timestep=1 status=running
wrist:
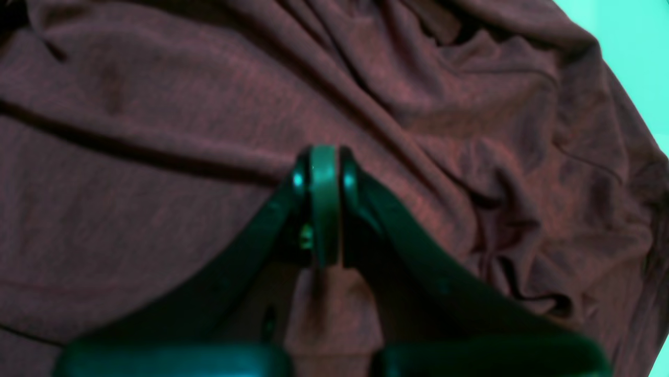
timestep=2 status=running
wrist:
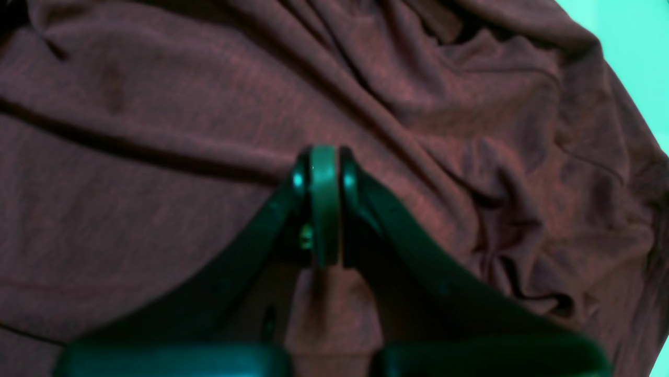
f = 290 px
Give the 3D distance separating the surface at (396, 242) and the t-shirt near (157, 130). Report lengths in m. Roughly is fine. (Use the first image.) That's roughly 0.10 m.
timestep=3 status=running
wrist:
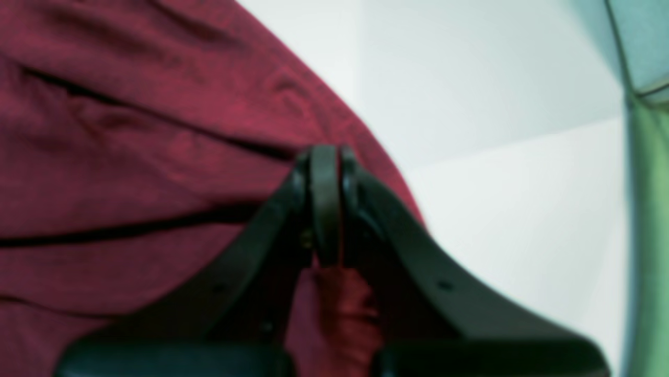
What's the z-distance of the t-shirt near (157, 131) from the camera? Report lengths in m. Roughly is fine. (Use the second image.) Roughly 0.12 m.
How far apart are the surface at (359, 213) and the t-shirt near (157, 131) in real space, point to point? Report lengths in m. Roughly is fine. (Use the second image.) The distance is about 0.09 m.
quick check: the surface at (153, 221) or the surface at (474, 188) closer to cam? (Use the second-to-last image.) The surface at (153, 221) is nearer.
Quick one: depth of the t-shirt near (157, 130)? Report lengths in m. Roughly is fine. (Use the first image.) Looks like 0.11 m.
